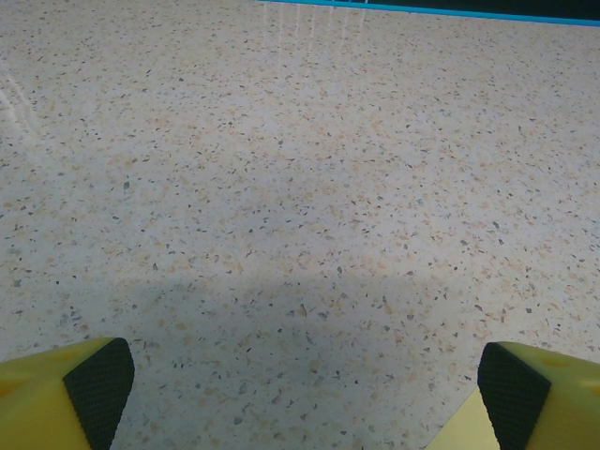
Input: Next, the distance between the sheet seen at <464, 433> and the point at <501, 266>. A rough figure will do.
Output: ~89 mm
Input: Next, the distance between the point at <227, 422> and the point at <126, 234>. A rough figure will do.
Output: ~105 mm
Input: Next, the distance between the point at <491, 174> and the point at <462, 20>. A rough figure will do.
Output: ~229 mm
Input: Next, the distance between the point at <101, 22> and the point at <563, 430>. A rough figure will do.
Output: ~389 mm
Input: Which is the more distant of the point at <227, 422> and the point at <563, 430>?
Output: That would be the point at <227, 422>.
